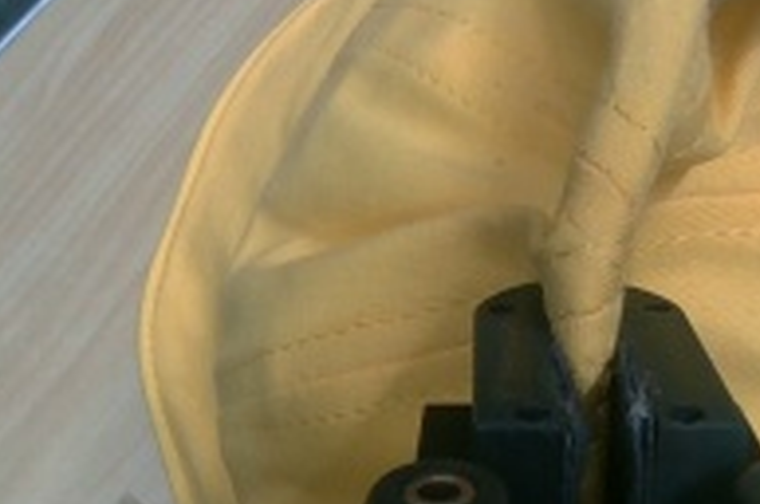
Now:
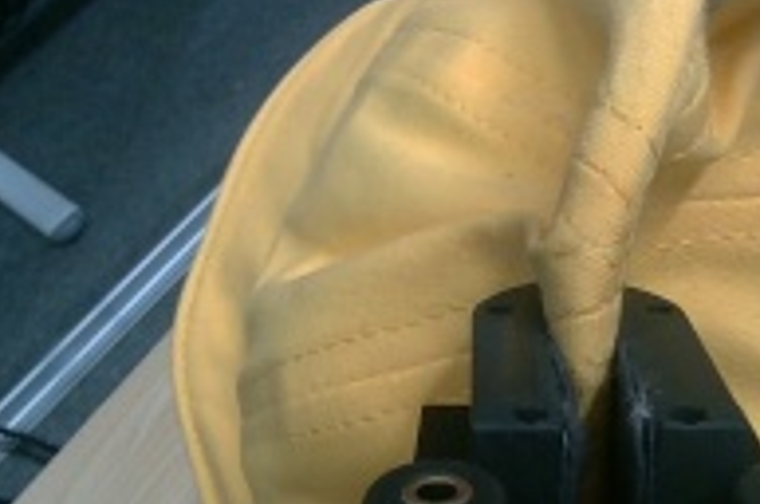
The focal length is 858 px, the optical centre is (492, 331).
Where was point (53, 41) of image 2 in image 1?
out of view
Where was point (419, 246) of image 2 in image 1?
moved
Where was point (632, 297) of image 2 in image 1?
moved
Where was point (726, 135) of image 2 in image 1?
moved
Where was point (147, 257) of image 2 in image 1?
out of view
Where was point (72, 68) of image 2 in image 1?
out of view
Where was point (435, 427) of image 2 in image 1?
on the gripper
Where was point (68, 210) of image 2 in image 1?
out of view
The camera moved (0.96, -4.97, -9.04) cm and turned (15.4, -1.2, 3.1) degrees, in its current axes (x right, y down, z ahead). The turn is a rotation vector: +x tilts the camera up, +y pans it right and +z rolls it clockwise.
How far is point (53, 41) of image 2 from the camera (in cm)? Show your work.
Same point in image 1: out of view, so can't triangulate
Depth by eye ≈ 169.7 cm
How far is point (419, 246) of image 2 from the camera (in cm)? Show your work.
Same point in image 1: it moved, so can't triangulate
Depth by eye ≈ 13.4 cm
